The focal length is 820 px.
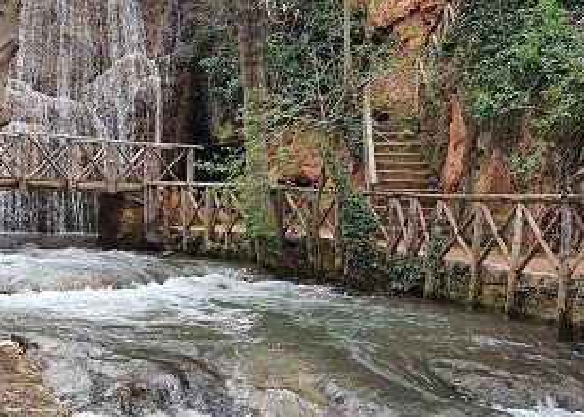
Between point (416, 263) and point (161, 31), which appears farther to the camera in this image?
point (161, 31)

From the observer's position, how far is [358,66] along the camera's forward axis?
15.8 m

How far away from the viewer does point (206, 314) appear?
10021 millimetres

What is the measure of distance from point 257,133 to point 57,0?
31.3ft

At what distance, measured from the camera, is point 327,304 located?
10976 millimetres

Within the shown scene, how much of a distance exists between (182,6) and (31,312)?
14.0 m

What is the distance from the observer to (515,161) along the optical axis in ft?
41.2

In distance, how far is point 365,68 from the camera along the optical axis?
52.5 ft

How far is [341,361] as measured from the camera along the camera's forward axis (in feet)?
24.8

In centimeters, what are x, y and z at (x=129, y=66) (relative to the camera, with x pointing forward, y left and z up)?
(2087, 398, 348)

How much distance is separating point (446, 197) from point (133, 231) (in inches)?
328

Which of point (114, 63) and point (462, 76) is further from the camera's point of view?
point (114, 63)

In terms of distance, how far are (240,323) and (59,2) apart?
13.8m

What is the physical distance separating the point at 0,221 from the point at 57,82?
3656mm

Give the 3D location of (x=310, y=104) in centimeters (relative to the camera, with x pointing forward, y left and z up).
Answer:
(1396, -34, 175)

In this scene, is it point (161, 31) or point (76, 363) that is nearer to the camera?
point (76, 363)

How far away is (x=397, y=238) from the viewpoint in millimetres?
12289

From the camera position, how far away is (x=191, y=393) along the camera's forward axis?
6.55 metres

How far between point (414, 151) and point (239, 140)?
4.86 m

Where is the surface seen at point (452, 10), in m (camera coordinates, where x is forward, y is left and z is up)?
(16.91, -3.33, 4.08)

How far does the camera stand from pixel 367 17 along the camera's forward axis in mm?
18947

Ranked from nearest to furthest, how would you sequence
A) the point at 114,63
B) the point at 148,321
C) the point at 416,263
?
1. the point at 148,321
2. the point at 416,263
3. the point at 114,63

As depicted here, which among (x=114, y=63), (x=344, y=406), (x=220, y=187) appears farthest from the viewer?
(x=114, y=63)
